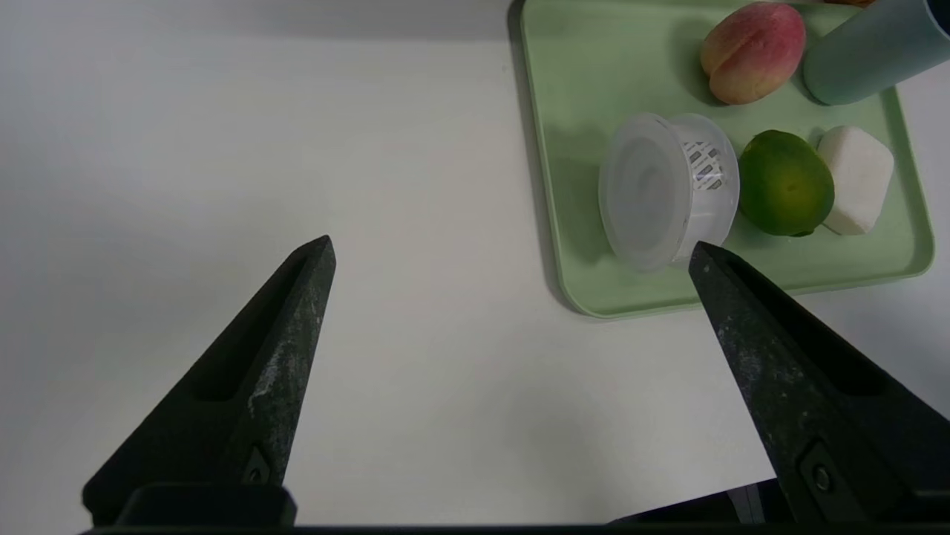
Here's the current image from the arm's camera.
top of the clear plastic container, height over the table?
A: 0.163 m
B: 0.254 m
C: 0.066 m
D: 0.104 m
D

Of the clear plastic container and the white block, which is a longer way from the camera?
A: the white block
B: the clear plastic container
A

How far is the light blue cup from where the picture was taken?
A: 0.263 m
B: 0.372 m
B

